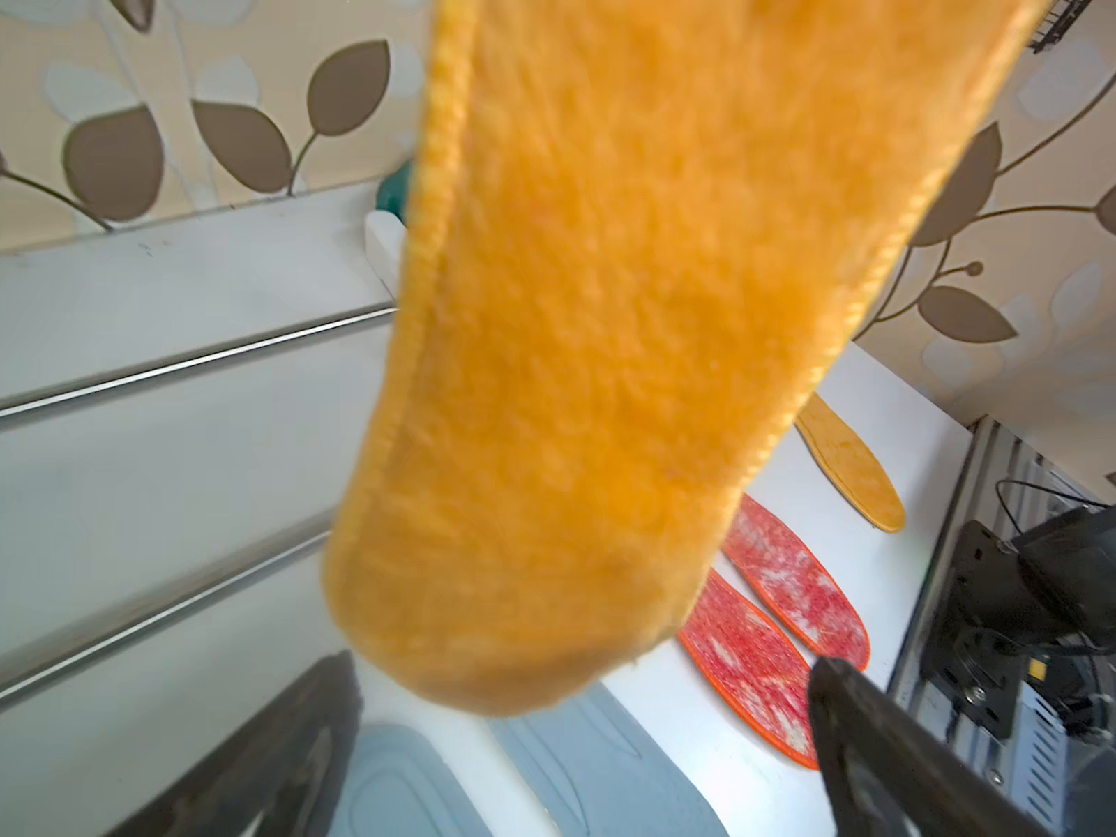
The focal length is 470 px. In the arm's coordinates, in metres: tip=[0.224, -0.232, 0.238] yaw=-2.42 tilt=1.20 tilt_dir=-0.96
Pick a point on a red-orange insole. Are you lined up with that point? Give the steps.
Red-orange insole: at (755, 669)
Where the gripper would land if lowered straight down: (480, 788)
Error right in the picture ≈ 0.188 m
Error up in the picture ≈ 0.067 m
Picture right, in the arm's axes = (cos(yaw), sin(yaw)) = (cos(-2.42), sin(-2.42)) = (-0.751, -0.661)
Picture up, in the arm's axes = (-sin(yaw), cos(yaw)) = (0.661, -0.751)
Move = error right × picture right + error up × picture up = 0.188 × (-0.751, -0.661) + 0.067 × (0.661, -0.751) = (-0.097, -0.175) m
Goal = tip + move = (0.224, -0.232) + (-0.097, -0.175) = (0.127, -0.407) m
Distance to move = √((-0.097)² + (-0.175)²) = 0.200 m
Lined up (within 0.02 m)? 0.200 ≥ 0.02, so no
